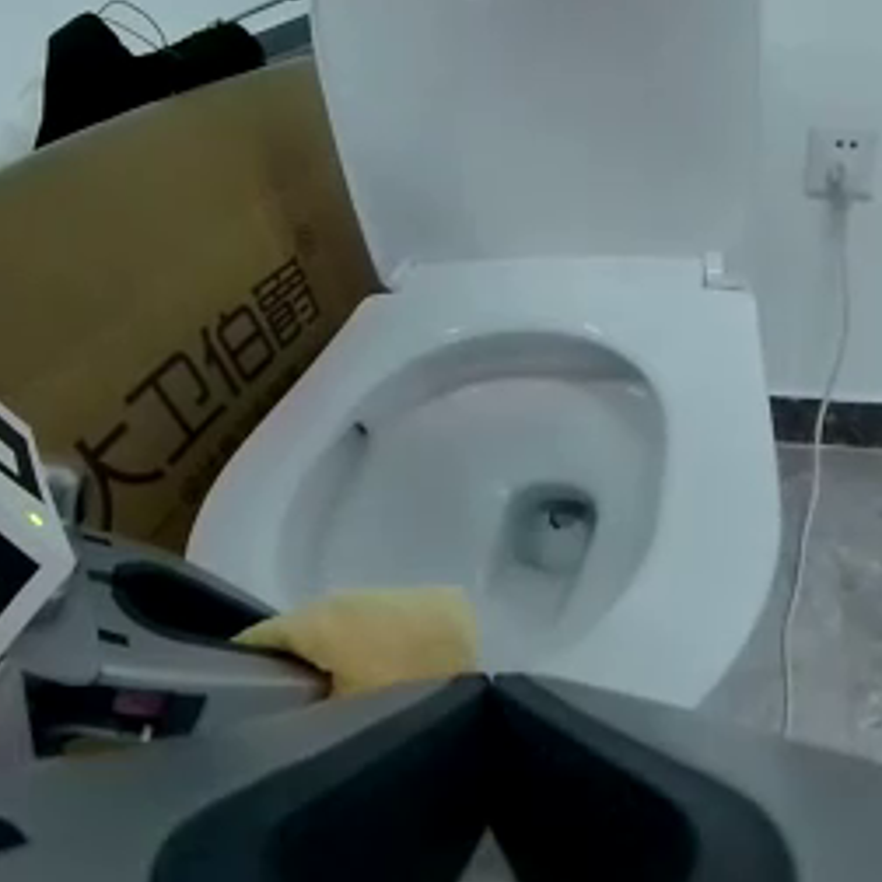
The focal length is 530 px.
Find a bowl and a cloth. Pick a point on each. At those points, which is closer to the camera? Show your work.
Bowl: at (498, 446), depth ≈ 53.4 cm
Cloth: at (369, 638), depth ≈ 19.8 cm
Compare the depths: 19.8 < 53.4
Closer to the camera: cloth
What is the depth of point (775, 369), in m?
0.73
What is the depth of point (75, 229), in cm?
31.8
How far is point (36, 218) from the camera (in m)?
0.29
